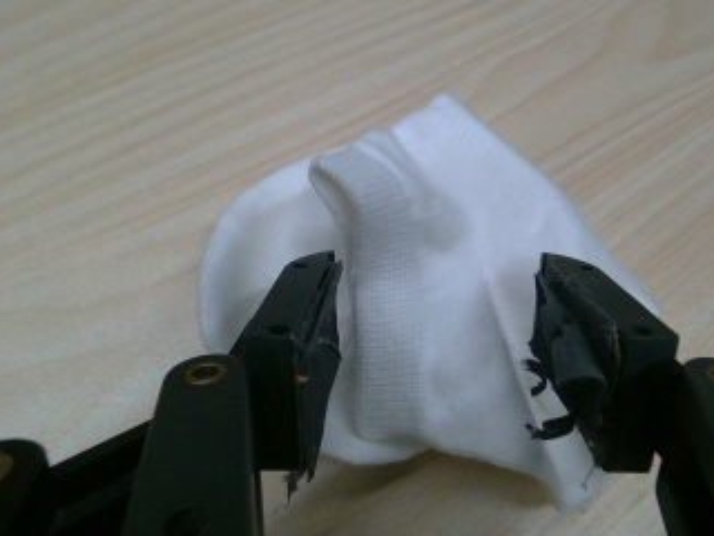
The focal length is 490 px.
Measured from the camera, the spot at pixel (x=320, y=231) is 10.9 centimeters away.
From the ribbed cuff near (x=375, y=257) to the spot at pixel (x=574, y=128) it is 9.9 centimeters.
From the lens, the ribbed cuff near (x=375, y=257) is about 10.0 centimeters away.
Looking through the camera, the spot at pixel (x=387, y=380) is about 9.7 centimeters away.
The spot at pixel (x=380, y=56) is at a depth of 16.5 centimeters.
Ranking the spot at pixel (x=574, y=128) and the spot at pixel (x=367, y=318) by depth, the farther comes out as the spot at pixel (x=574, y=128).
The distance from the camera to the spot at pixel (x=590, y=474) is 10.0 centimeters.
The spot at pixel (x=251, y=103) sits 15.3 centimeters from the camera.
